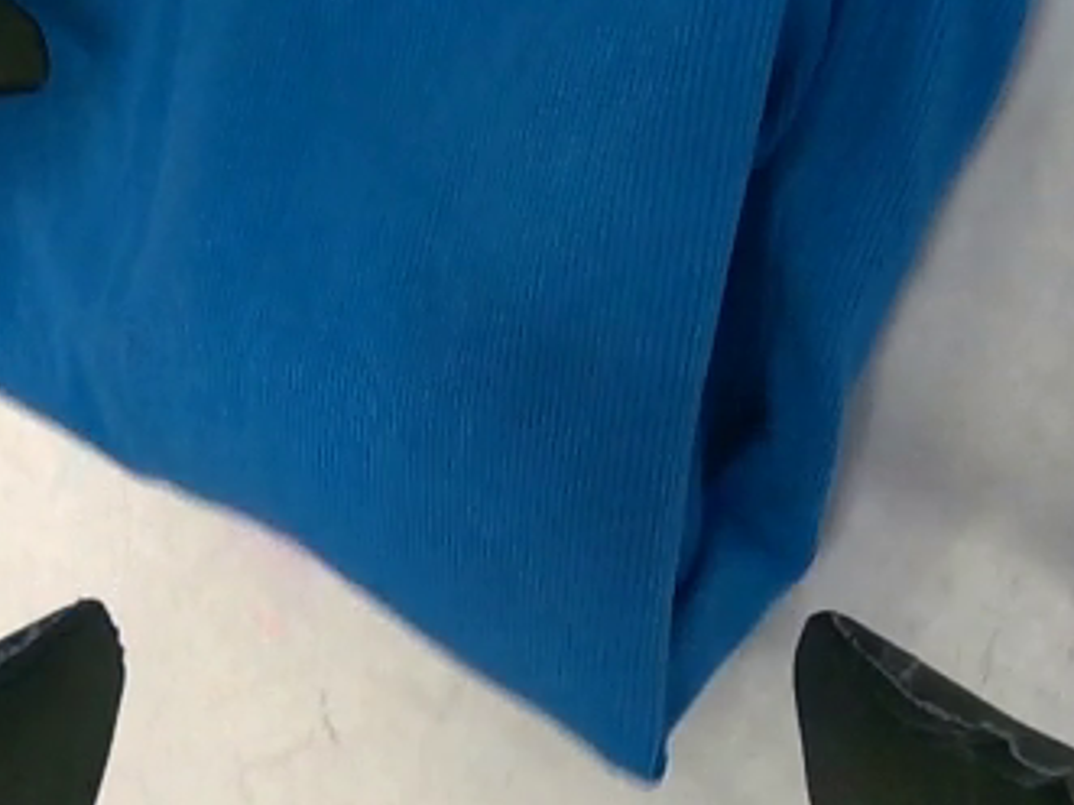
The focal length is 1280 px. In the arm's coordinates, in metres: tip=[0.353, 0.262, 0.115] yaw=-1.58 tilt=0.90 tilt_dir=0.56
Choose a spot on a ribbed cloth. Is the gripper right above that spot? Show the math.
Ribbed cloth: at (530, 60)
Going straight down, the gripper lands at: (742, 532)
Error right in the picture ≈ -0.030 m
Error up in the picture ≈ 0.077 m
Picture right, in the arm's axes = (cos(yaw), sin(yaw)) = (cos(-1.58), sin(-1.58)) = (-0.009, -1.000)
Picture up, in the arm's axes = (-sin(yaw), cos(yaw)) = (1.000, -0.009)
Move = error right × picture right + error up × picture up = -0.030 × (-0.009, -1.000) + 0.077 × (1.000, -0.009) = (0.077, 0.029) m
Goal = tip + move = (0.353, 0.262) + (0.077, 0.029) = (0.430, 0.291) m
Length of the move = √(0.077² + 0.029²) = 0.082 m
Lined up (within 0.02 m)? 0.082 ≥ 0.02, so no
